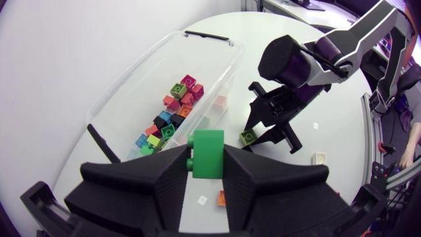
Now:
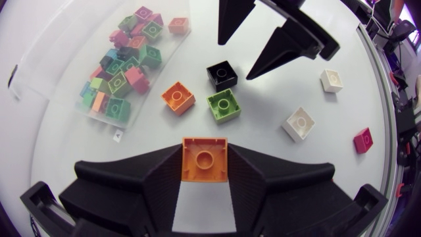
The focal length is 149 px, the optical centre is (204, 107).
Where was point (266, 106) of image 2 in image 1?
hidden
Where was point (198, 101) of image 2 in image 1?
hidden
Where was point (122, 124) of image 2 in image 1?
hidden
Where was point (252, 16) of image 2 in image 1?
hidden
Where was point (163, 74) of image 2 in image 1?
hidden
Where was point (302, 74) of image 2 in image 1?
[299, 154]
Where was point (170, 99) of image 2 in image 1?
hidden
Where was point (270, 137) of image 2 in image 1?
hidden
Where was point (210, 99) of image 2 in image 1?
hidden
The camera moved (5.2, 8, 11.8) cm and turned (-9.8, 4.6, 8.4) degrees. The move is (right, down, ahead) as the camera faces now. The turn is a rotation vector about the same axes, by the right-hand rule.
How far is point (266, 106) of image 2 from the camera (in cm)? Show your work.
Match in image 1: hidden, so can't triangulate
Estimated depth ≈ 18.8 cm
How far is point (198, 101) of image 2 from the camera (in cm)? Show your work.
Match in image 1: hidden, so can't triangulate
Estimated depth ≈ 20.4 cm
